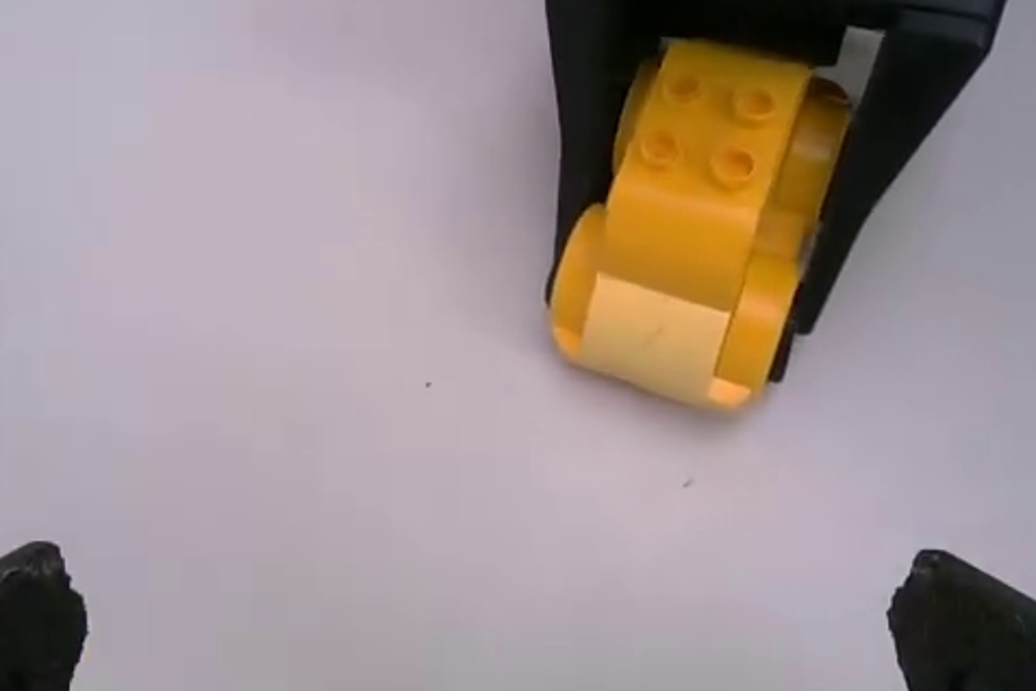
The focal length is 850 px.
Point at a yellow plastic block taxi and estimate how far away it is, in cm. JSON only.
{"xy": [689, 205], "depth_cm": 18.5}
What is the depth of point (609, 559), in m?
0.217
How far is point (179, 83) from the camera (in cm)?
29.8
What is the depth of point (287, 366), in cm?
25.1
